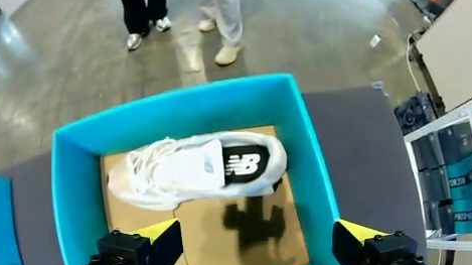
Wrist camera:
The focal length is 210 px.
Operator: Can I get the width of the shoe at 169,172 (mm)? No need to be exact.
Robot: Close to 80 millimetres.
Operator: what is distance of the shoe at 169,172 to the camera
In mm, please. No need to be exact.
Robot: Roughly 256 millimetres from the viewpoint.
